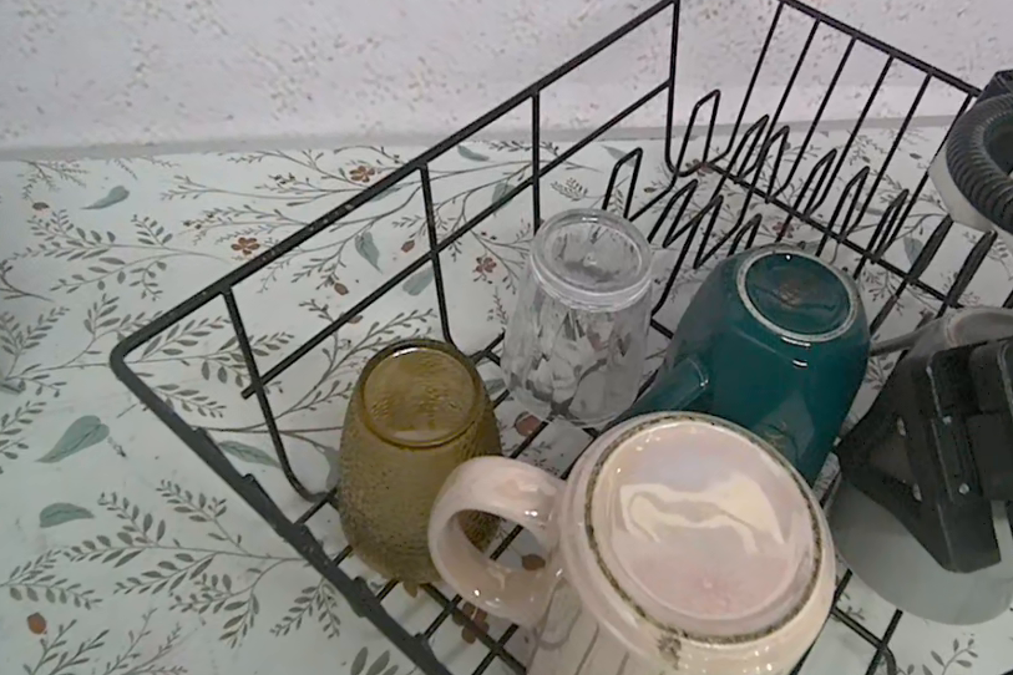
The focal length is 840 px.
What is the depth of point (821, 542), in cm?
24.7
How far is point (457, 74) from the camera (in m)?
0.567
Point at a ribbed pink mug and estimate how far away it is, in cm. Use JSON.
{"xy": [680, 614], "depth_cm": 22.9}
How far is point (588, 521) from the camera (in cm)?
24.6
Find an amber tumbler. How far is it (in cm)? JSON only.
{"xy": [418, 460], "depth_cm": 29.5}
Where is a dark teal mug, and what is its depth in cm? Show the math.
Pixel: (778, 355)
Edge pixels: (679, 321), (855, 394)
Span in the image = sqrt((855 - 679)^2 + (394 - 321)^2) = 191 px
Physical span ≈ 7.1 cm
Depth = focal length * physical span / span in the image = 840 * 7.1 / 191 = 31.2 cm
